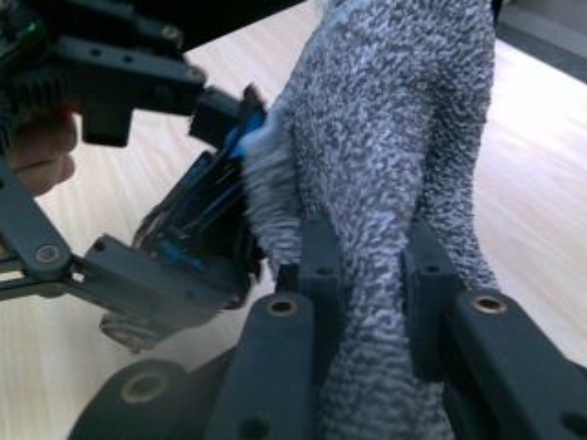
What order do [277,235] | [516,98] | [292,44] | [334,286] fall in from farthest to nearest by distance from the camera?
[292,44], [516,98], [277,235], [334,286]

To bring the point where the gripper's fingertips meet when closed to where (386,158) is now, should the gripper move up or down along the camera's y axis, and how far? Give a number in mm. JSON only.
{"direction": "up", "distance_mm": 20}

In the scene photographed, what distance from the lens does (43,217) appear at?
11.0 centimetres

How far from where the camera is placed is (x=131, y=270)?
0.365ft

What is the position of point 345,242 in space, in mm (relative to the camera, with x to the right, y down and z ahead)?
(12, 5, 88)

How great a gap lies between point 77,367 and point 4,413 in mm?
47

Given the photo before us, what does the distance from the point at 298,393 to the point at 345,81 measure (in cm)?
6.8

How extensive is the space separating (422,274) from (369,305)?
0.01 m

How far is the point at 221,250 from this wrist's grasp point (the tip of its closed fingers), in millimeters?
46

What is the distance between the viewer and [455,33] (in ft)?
0.29

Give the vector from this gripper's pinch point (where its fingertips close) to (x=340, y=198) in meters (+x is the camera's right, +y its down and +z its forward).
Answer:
(-0.007, -0.011, -0.021)

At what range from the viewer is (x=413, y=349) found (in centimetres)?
7.7

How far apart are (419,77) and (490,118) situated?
0.29 meters

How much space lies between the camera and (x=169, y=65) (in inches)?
5.99

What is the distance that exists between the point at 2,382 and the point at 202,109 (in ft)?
0.82

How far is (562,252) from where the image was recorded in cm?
25.2

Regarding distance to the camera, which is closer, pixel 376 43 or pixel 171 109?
pixel 376 43

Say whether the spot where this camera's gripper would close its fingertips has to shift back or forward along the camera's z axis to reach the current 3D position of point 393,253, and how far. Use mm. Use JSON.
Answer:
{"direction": "back", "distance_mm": 28}

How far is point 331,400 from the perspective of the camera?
78 mm

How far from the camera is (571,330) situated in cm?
22.3

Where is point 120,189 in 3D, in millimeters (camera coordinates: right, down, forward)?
(-155, -27, 372)

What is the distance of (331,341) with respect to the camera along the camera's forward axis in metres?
0.08

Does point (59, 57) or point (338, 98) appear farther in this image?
point (59, 57)

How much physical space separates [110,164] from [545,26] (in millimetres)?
1708

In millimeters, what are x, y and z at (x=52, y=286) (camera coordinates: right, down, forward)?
(-63, 18, 109)

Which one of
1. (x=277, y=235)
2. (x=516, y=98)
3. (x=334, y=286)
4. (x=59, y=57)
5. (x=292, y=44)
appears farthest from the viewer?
(x=292, y=44)

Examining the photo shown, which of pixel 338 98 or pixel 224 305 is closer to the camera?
pixel 338 98
